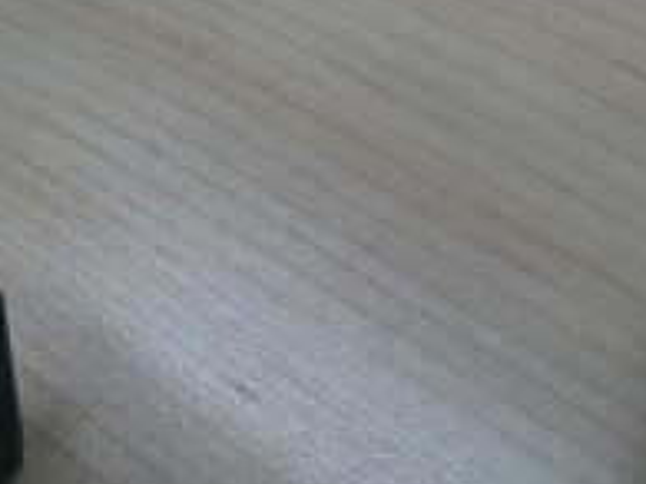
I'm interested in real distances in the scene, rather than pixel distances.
the spot at <389, 399> ↔ the spot at <114, 356> distance - 4 cm.
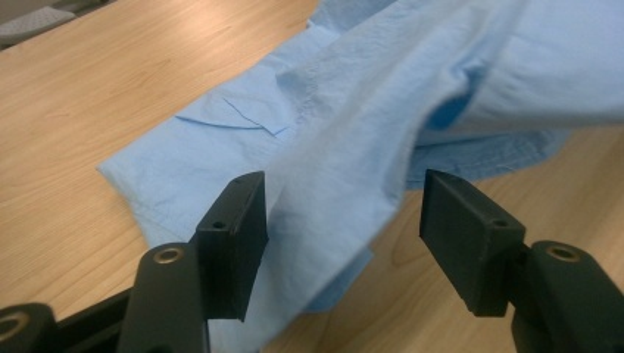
the spot at <521, 244> ↔ the spot at <200, 283> distance - 7 cm.
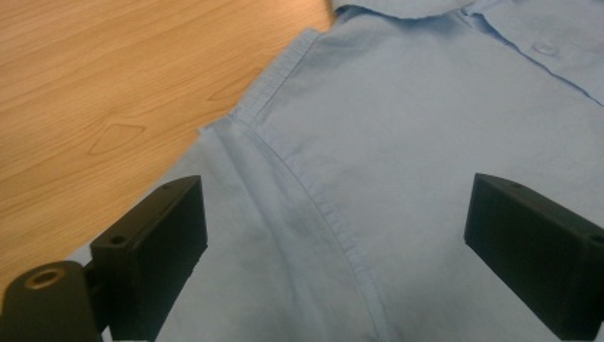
the spot at <67, 321> ↔ the spot at <158, 153> distance - 13 cm.
